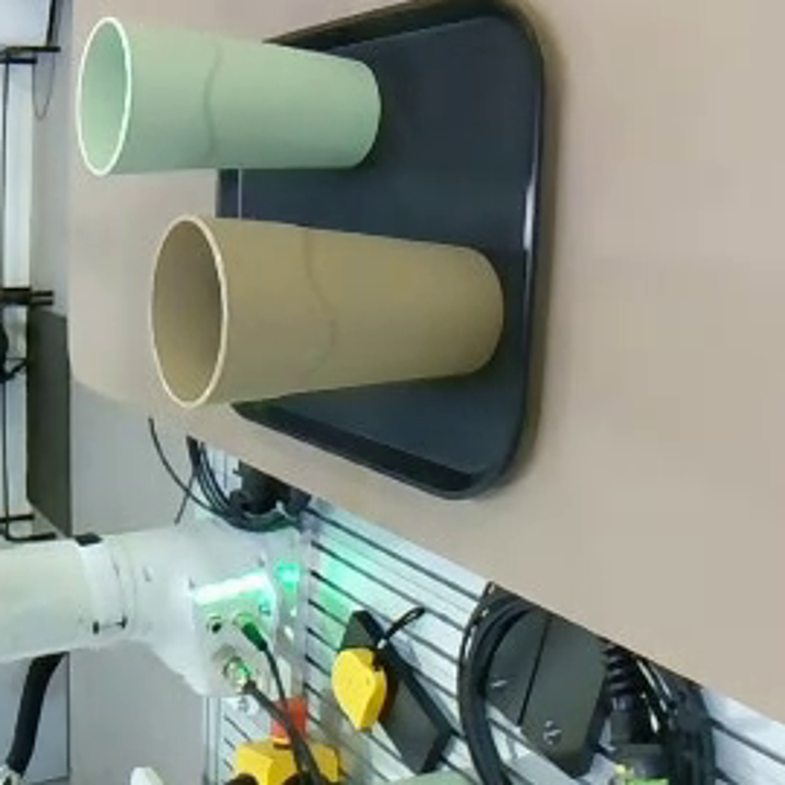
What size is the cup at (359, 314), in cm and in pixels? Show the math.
True size: about 17.0 cm
Edge pixels: (152, 314), (501, 314)
Apparent size = 501 - 152 = 349 px
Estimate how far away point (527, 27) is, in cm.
44.8
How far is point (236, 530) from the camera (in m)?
1.04
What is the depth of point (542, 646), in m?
0.70
